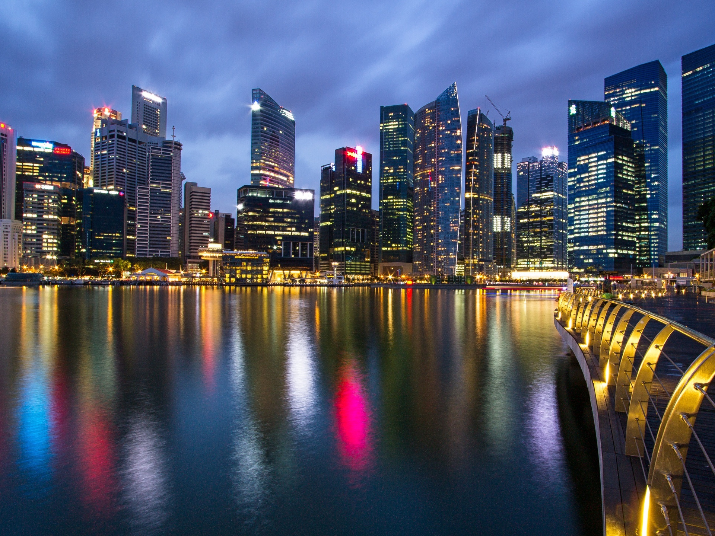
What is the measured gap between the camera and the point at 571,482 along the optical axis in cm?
713

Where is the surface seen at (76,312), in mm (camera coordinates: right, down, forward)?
(-23700, 3784, 41224)

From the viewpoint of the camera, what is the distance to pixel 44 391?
13.3 metres

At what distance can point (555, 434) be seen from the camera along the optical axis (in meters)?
9.19

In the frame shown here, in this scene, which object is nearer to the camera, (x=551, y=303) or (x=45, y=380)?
(x=45, y=380)

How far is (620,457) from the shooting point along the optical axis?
197 inches

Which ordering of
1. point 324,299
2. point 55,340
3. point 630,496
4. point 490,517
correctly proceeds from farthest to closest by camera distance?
point 324,299 > point 55,340 > point 490,517 > point 630,496

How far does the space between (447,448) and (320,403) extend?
4.16m

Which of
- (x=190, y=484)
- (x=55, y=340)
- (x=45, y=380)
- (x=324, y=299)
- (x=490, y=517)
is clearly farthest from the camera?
(x=324, y=299)

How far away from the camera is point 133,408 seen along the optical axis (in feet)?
37.8

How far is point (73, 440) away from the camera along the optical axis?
952 centimetres

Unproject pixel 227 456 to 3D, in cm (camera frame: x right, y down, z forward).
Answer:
(-232, 342, 857)

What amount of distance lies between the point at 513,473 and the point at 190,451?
5.87 m

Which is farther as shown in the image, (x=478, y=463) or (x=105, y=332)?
(x=105, y=332)

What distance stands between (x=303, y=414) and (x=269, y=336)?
14.2 meters

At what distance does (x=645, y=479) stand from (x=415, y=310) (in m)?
42.7

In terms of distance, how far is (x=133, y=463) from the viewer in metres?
8.37

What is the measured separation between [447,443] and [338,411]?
10.4 ft

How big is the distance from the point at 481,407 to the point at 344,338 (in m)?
13.7

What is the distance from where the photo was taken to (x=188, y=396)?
12609 mm

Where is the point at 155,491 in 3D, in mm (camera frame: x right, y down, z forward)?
(-3053, 3410, 7301)

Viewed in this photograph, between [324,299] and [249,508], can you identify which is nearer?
[249,508]

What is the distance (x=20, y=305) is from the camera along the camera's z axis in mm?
49513
